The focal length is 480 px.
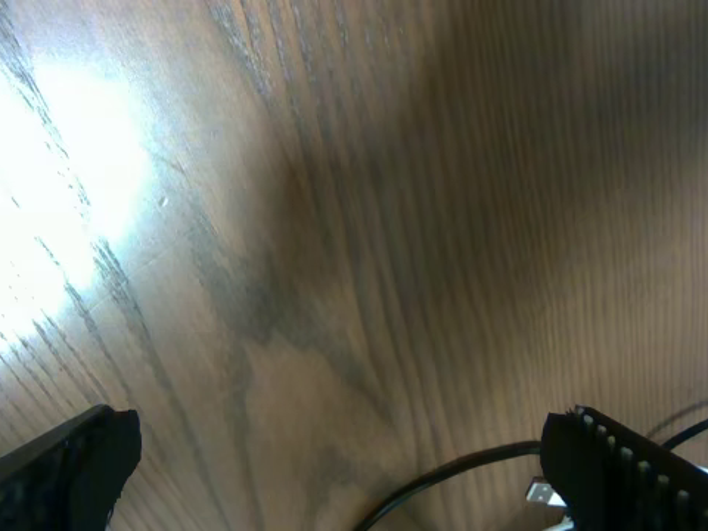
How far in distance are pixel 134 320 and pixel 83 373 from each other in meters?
0.03

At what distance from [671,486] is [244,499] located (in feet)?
0.61

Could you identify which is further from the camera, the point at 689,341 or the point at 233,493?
the point at 689,341

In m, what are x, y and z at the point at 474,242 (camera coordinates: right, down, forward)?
(0.047, -0.009, 0.189)

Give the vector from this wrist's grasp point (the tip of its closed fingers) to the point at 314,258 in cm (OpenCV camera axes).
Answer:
(-1.2, -3.6, 8.2)

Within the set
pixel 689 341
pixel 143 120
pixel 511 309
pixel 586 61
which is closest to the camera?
pixel 143 120

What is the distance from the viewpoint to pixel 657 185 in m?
0.20

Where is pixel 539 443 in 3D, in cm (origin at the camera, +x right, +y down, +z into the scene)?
(9.2, 8.8, 23.8)

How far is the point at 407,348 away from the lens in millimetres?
201

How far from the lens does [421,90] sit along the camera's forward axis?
0.534 feet

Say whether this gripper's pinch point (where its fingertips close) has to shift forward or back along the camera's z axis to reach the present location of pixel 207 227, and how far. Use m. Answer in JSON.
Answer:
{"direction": "forward", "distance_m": 0.069}

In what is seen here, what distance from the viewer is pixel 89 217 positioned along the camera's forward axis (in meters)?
0.15

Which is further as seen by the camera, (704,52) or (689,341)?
(689,341)

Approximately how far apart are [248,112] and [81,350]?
10.4 centimetres

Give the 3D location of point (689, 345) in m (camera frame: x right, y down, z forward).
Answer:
(0.164, 0.039, 0.236)

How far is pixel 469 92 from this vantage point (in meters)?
0.17

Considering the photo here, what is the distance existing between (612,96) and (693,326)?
0.13 metres

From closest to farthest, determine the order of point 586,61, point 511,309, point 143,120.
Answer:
point 143,120 < point 586,61 < point 511,309

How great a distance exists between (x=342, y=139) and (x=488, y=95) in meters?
0.05

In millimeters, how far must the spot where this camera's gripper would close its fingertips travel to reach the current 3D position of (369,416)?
119

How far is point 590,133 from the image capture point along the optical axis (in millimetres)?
182

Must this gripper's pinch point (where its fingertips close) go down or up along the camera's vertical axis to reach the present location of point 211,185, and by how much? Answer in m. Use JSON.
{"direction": "up", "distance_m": 0.061}

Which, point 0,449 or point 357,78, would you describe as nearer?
point 357,78

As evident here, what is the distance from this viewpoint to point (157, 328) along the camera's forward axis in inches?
6.83

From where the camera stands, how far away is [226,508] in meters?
0.21

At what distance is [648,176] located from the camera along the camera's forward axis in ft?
0.64

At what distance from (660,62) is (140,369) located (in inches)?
8.83
